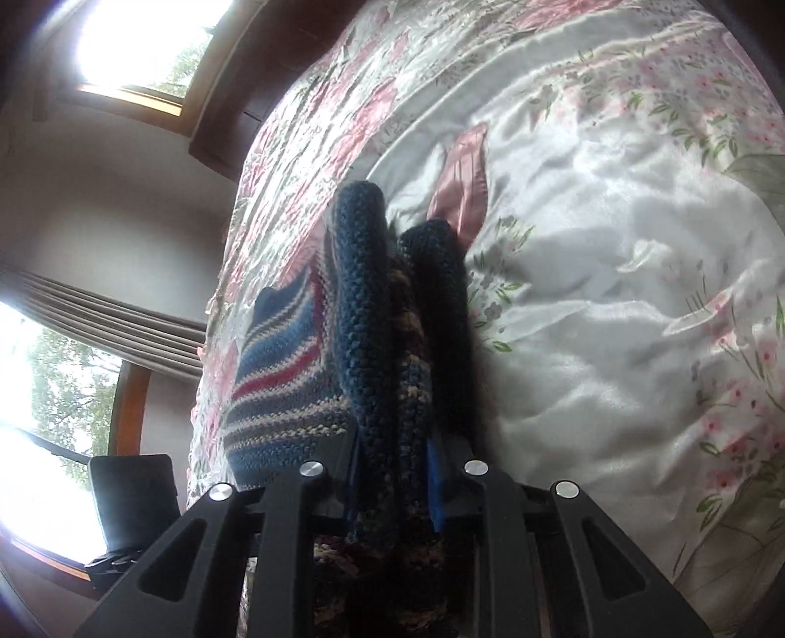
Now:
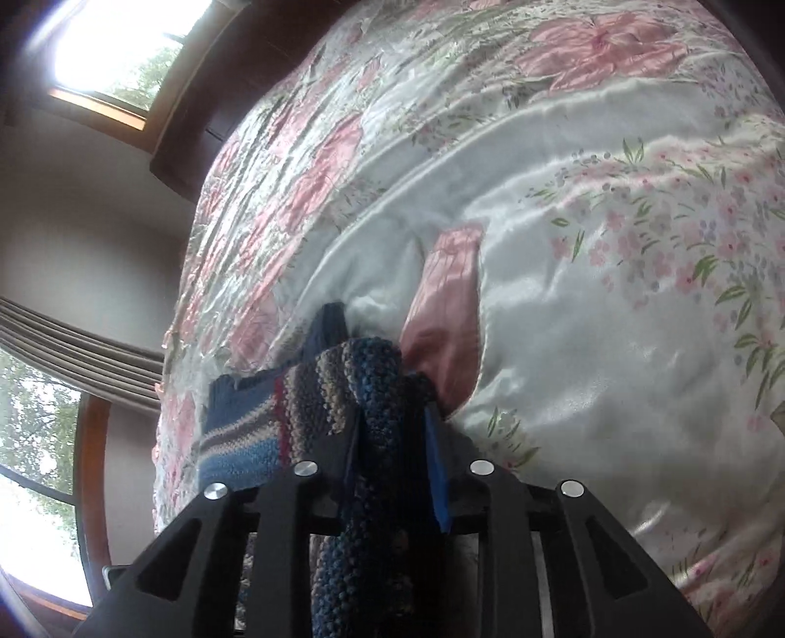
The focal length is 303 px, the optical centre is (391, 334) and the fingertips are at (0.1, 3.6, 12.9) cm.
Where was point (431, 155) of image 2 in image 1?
[449, 89]
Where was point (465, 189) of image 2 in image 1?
[474, 103]
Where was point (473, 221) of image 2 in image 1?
[481, 122]
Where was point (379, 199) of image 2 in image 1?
[411, 125]
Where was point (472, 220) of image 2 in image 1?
[480, 121]
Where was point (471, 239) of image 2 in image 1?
[480, 133]
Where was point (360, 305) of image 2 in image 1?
[397, 200]
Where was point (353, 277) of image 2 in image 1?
[392, 181]
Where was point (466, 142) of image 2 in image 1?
[474, 74]
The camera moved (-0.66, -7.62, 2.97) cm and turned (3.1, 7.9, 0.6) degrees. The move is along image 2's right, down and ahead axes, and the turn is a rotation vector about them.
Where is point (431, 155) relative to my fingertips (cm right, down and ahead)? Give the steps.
In image 1: (449, 89)
Lens distortion: too large to triangulate
Depth ≈ 17.0 cm
Right of the camera ≈ 2.5 cm
Down from the camera ≈ -11.6 cm
From the fingertips = (right, down, depth) - fingertips = (2.5, -11.6, 17.0) - (0.1, 3.6, 12.9) = (2.4, -15.2, 4.1) cm
Would closing now pinch that exact spot? no
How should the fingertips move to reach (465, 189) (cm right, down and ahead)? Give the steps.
In image 1: (474, 103)
Lens distortion: too large to triangulate
Depth ≈ 14.5 cm
Right of the camera ≈ 4.0 cm
Down from the camera ≈ -7.7 cm
From the fingertips = (right, down, depth) - fingertips = (4.0, -7.7, 14.5) - (0.1, 3.6, 12.9) = (3.9, -11.3, 1.6) cm
Would closing now pinch that exact spot? no
